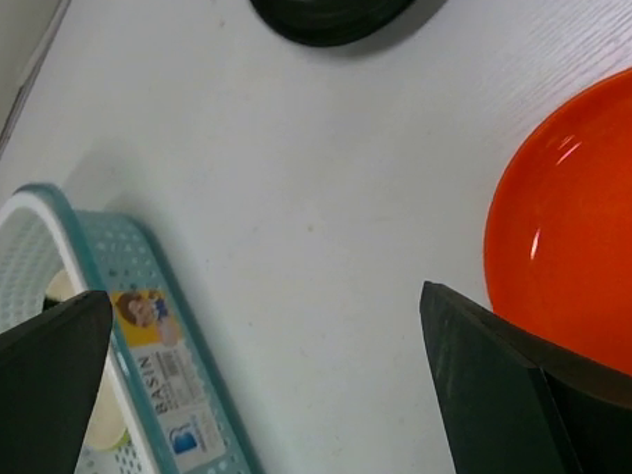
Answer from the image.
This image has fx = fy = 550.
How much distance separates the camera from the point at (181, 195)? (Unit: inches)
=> 15.9 inches, roughly.
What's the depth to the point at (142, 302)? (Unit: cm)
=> The depth is 36.9 centimeters.
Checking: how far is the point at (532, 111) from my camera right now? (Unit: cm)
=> 24.4 centimeters, roughly.
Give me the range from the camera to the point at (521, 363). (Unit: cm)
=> Depth: 9.1 centimeters.
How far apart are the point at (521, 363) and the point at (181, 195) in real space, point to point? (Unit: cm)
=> 34.5 centimeters or so.
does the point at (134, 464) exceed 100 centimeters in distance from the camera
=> Nope.
